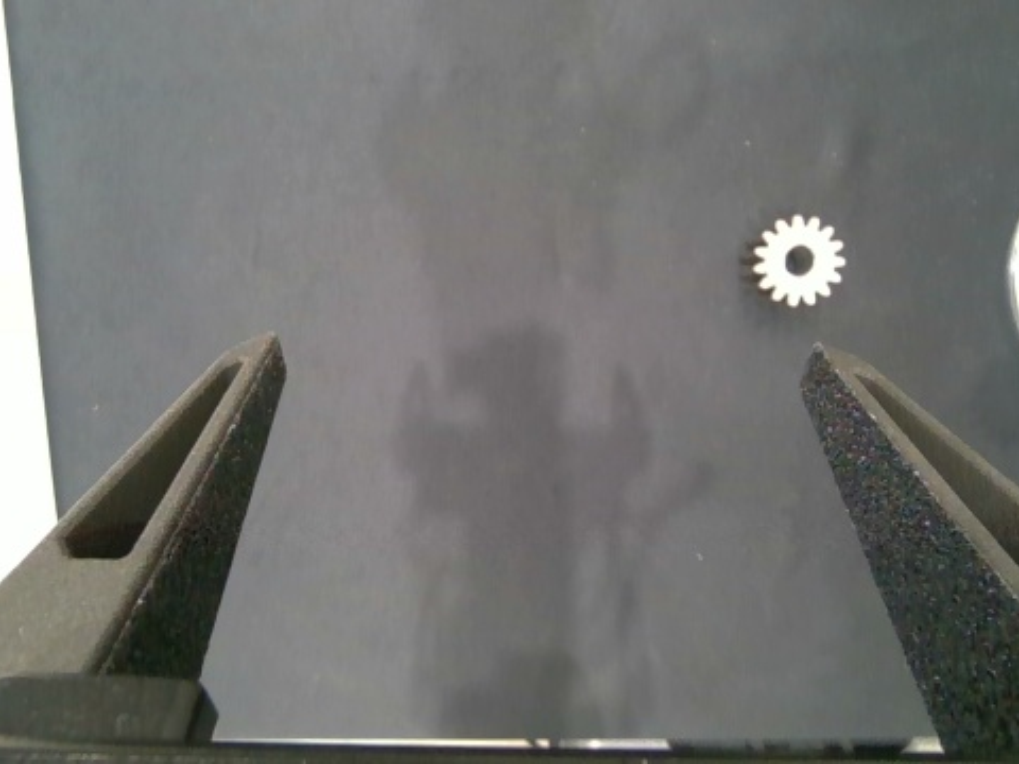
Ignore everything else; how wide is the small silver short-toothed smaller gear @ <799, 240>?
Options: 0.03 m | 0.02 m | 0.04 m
0.04 m

